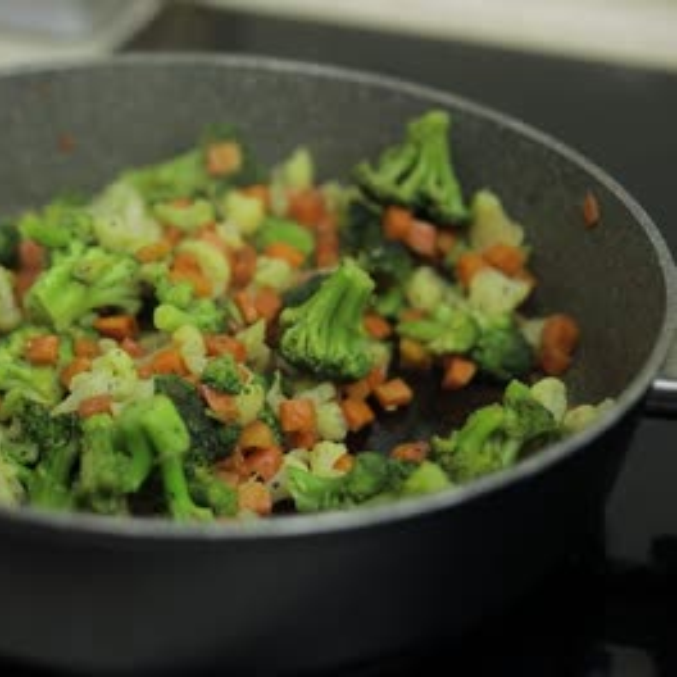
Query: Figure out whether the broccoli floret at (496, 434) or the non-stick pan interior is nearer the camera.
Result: the broccoli floret
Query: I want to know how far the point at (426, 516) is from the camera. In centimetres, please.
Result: approximately 48.2 cm
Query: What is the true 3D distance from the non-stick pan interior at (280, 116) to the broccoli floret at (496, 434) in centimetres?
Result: approximately 16.8 cm
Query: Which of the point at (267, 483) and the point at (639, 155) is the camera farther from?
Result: the point at (639, 155)
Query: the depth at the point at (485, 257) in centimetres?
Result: approximately 65.5 cm
